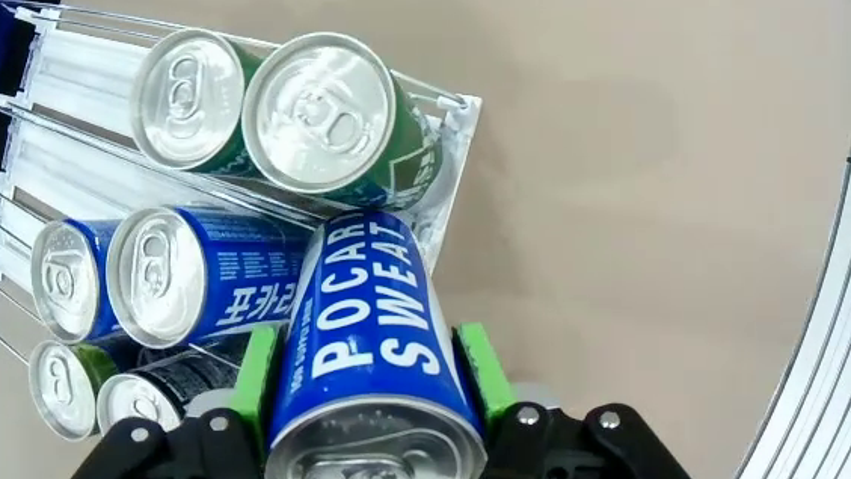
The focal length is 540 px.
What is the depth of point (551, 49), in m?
0.283
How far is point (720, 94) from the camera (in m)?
0.257
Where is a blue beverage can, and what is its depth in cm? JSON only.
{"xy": [70, 253], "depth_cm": 19.5}
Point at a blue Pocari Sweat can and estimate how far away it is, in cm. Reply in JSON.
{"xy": [196, 274], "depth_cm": 18.2}
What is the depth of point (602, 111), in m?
0.276
